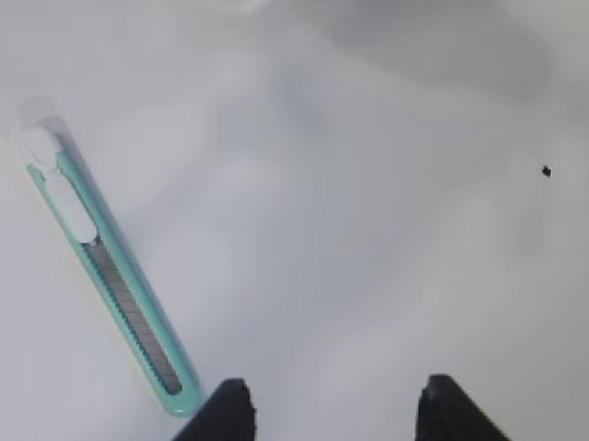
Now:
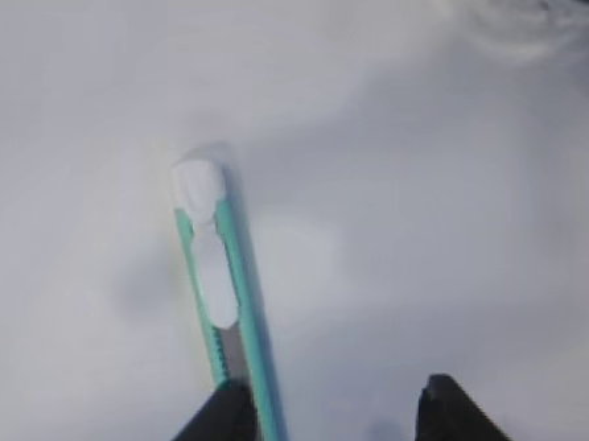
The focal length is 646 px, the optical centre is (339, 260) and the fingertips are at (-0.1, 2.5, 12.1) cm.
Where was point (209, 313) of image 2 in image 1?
[74, 234]
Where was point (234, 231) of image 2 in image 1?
[76, 172]
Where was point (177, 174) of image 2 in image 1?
[20, 141]
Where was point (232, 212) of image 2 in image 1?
[71, 159]
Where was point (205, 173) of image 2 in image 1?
[41, 135]
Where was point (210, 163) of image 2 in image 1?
[43, 128]
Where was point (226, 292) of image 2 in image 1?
[83, 217]
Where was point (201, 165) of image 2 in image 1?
[36, 130]
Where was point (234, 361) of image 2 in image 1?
[104, 265]
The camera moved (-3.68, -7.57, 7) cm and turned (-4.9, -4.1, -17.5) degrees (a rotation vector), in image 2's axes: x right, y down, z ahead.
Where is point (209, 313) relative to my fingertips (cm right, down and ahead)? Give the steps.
In image 1: (74, 234)
Lens distortion: small
Corrected for the turn = (74, 234) rotated by (4.9, 4.1, 17.5) degrees = (151, 110)
Shift in y = 110 - 313 = -203 px
Pixels from centre = 110 - 260 = -150 px
Depth = (focal length · move down - pixels from centre · move ahead) / shift = (646 · (-7.57) - (-150) · 7) / (-203) = (-4890.22 - (-1050)) / (-203) = -3840.22 / (-203) = 18.9 cm
Right of the camera = (x - centre x) · depth / focal length = (209 - 339) · 18.9 / 646 = -3.8 cm
Down from the camera = (y - centre y) · depth / focal length = (313 - 260) · 18.9 / 646 = 1.6 cm
Offset = (right, down, depth) - fingertips = (-3.8, 1.6, 18.9) - (-0.1, 2.5, 12.1) = (-3.7, -0.9, 6.8) cm
Between the fingers? no
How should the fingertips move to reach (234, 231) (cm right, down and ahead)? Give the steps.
In image 1: (76, 172)
Lens distortion: small
Corrected for the turn = (76, 172) rotated by (4.9, 4.1, 17.5) degrees = (169, 50)
Shift in y = 50 - 231 = -181 px
Pixels from centre = 50 - 260 = -210 px
Depth = (focal length · move down - pixels from centre · move ahead) / shift = (646 · (-7.57) - (-210) · 7) / (-181) = (-4890.22 - (-1470)) / (-181) = -3420.22 / (-181) = 18.9 cm
Right of the camera = (x - centre x) · depth / focal length = (234 - 339) · 18.9 / 646 = -3.1 cm
Down from the camera = (y - centre y) · depth / focal length = (231 - 260) · 18.9 / 646 = -0.8 cm
Offset = (right, down, depth) - fingertips = (-3.1, -0.8, 18.9) - (-0.1, 2.5, 12.1) = (-3.0, -3.3, 6.8) cm
Between the fingers? no
